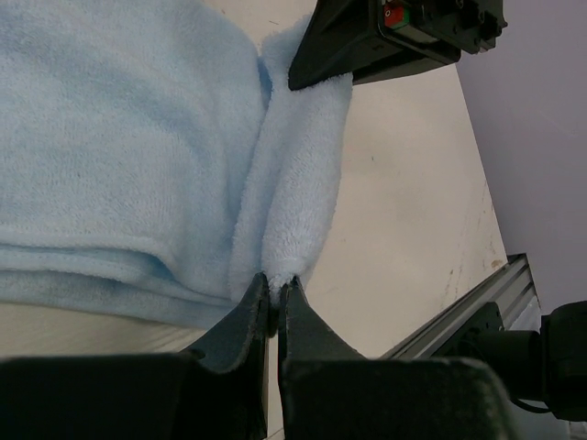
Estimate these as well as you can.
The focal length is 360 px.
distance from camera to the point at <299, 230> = 6 in
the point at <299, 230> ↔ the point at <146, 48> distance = 5 in
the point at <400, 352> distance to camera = 12 in
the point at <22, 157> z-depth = 5 in
